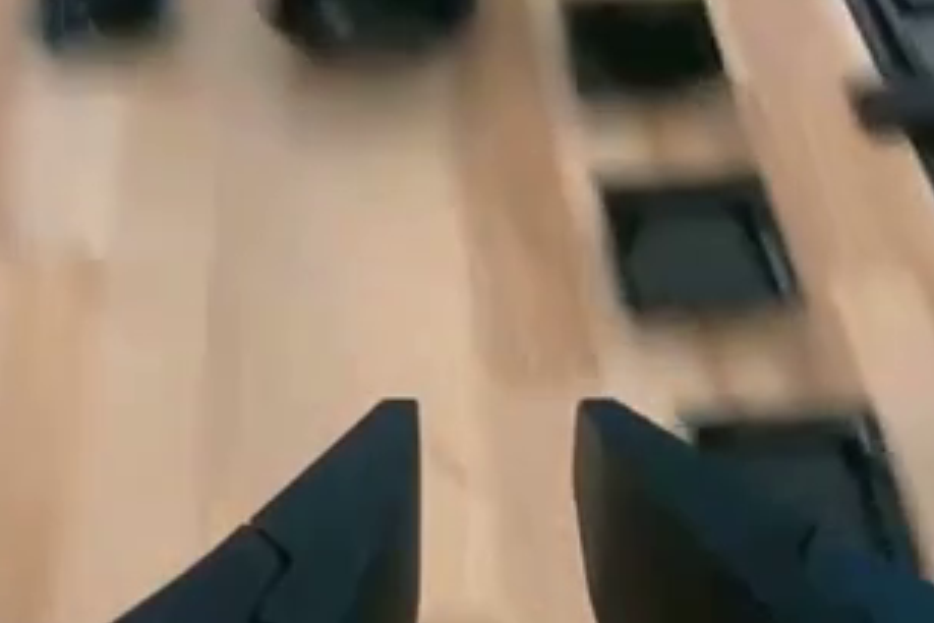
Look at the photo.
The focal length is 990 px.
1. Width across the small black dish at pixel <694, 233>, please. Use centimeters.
roughly 6.4 cm
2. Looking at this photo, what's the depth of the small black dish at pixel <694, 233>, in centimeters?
roughly 36.4 cm
